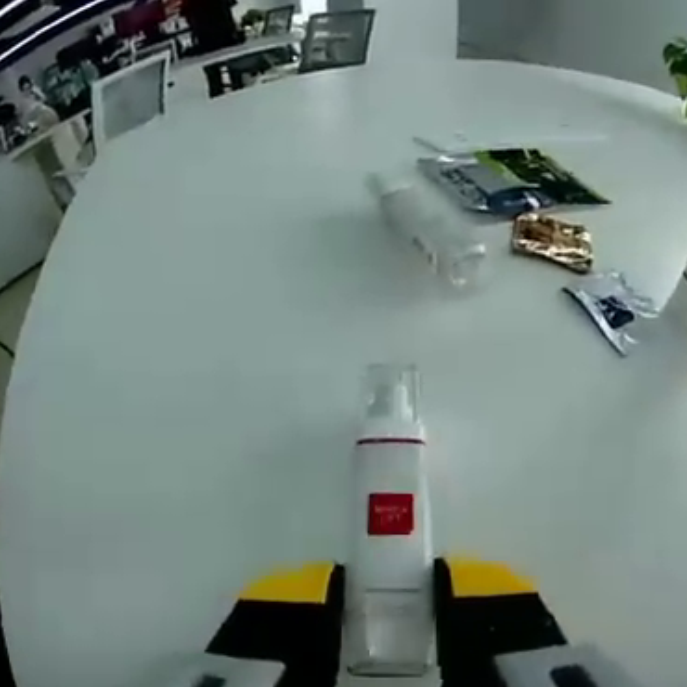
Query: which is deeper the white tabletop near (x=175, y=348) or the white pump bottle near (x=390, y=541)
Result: The white tabletop.
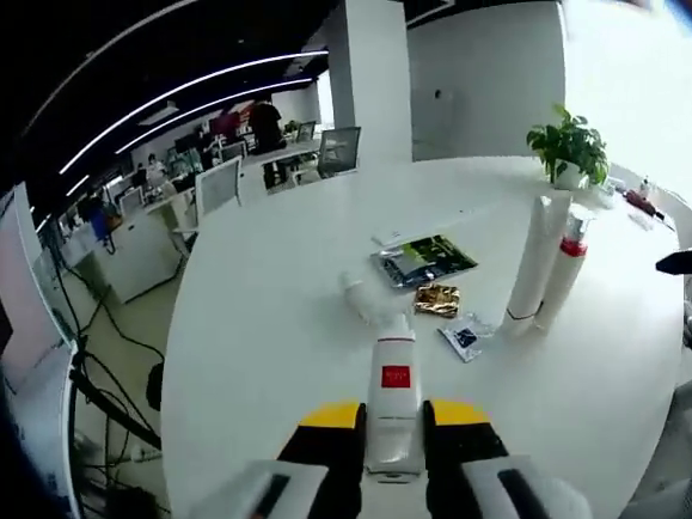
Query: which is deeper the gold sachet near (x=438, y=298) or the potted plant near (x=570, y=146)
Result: The potted plant.
